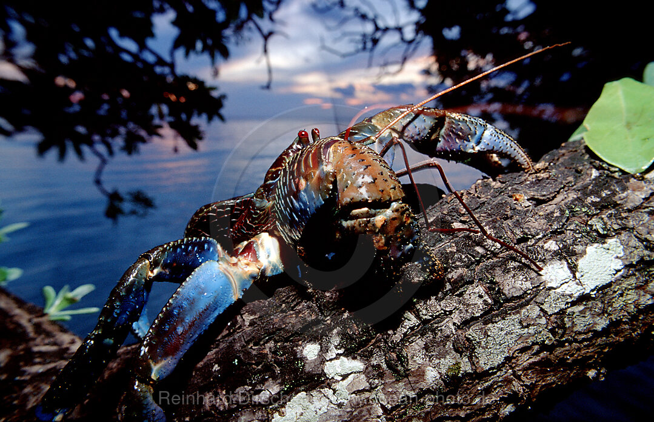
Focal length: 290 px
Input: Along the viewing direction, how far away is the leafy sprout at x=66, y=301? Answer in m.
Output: 0.458 m
